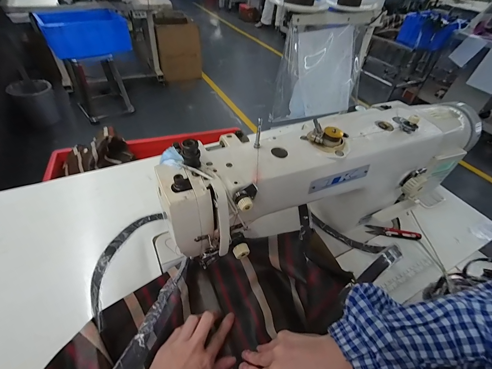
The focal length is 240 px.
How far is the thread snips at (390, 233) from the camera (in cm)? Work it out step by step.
Edges: (366, 231), (421, 237)
Actual size ≈ 11.4 cm
Size in pixels = √((421 − 366)² + (237 − 231)²) = 55 px
Depth = focal length × actual size / size in pixels = 240 × 11.4 / 55 = 49.7 cm
